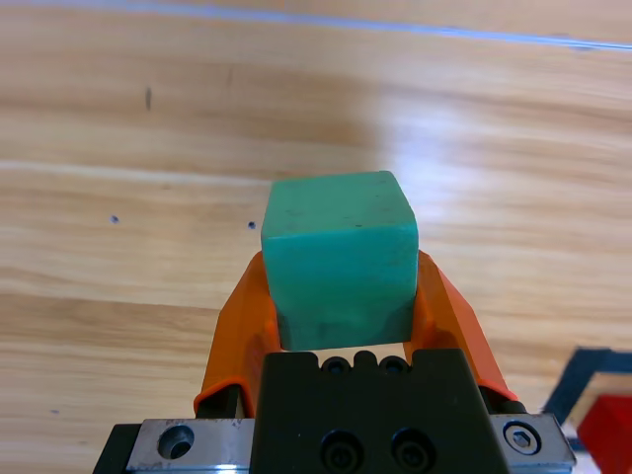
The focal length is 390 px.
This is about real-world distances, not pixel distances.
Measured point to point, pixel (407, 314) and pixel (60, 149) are 16.5 cm apart.
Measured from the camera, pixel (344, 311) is 11.9 cm away.
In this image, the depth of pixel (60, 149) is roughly 17.3 cm.
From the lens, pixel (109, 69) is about 15.6 cm away.
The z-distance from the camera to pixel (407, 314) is 12.0 cm.
